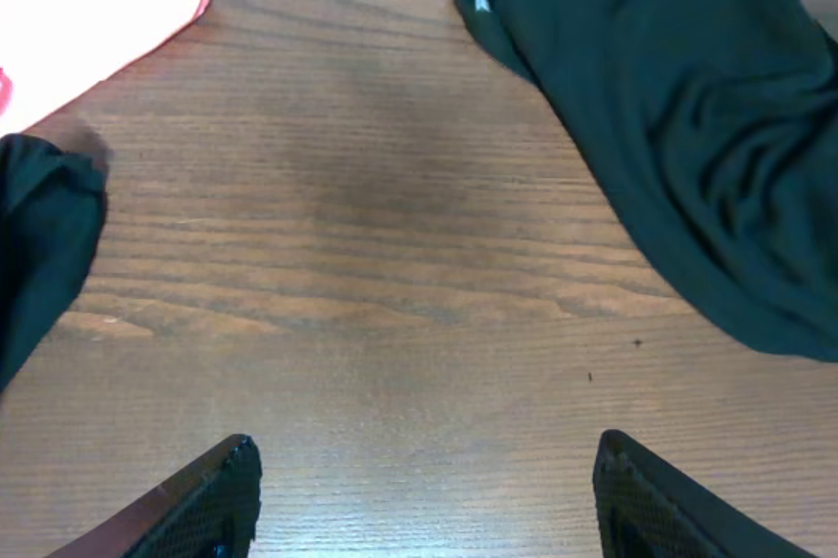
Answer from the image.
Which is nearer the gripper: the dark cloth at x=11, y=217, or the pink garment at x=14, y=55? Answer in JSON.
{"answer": "dark cloth"}

